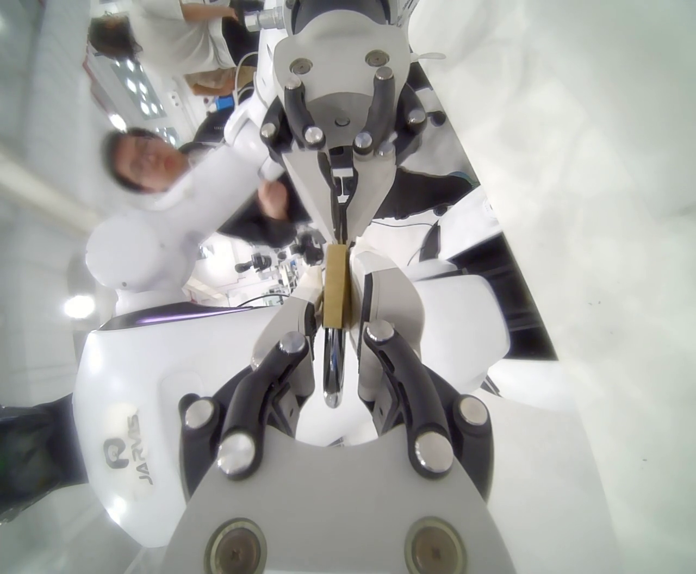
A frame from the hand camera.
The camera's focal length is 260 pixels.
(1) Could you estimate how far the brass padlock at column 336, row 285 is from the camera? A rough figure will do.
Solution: 11 centimetres
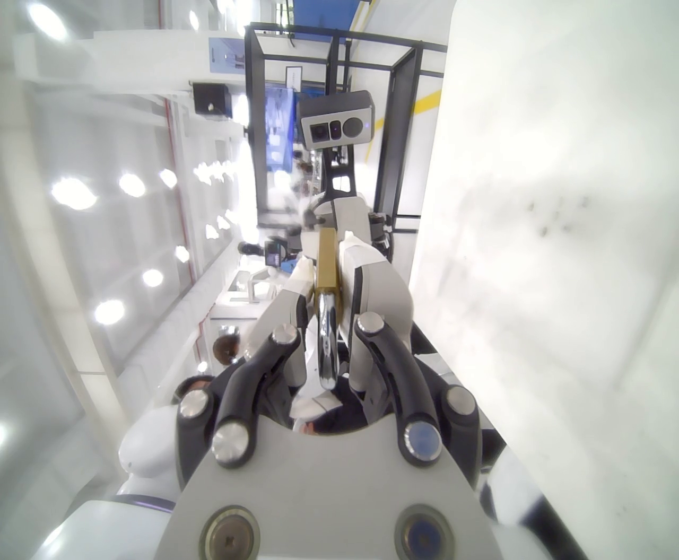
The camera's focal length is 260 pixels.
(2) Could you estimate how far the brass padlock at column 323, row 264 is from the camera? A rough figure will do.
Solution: 13 centimetres
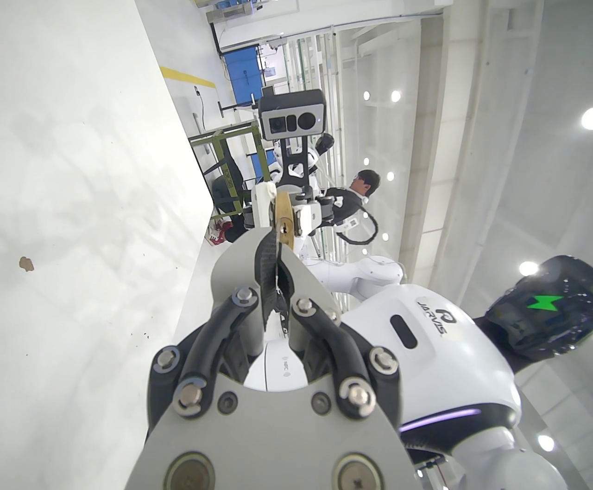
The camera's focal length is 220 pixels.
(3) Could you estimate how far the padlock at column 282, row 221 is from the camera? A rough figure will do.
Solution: 16 centimetres
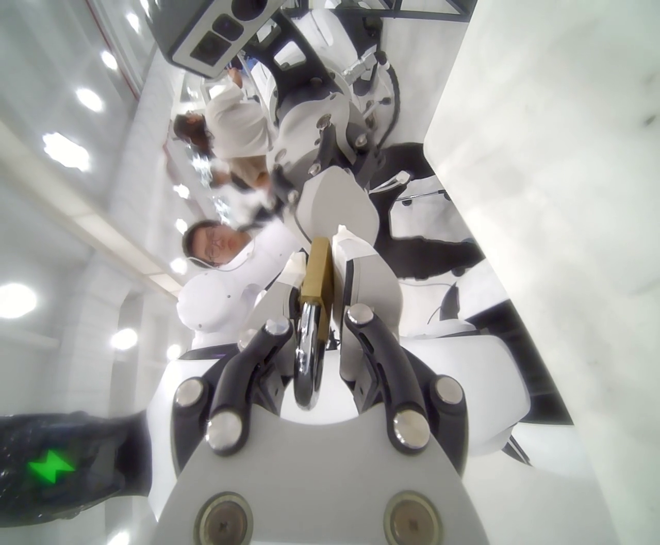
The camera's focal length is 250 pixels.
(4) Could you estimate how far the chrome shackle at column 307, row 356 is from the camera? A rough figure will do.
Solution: 9 centimetres
